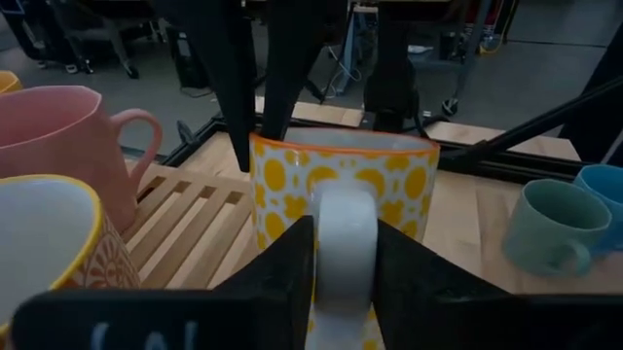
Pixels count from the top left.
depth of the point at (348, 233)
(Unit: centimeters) 8.9 cm
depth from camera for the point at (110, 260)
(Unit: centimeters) 11.2 cm
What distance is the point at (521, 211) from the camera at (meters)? 0.379 m
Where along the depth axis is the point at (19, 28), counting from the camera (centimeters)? 277.2 cm
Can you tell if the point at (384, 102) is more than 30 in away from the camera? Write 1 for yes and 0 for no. 0
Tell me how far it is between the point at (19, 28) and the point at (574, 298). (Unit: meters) 4.026 m
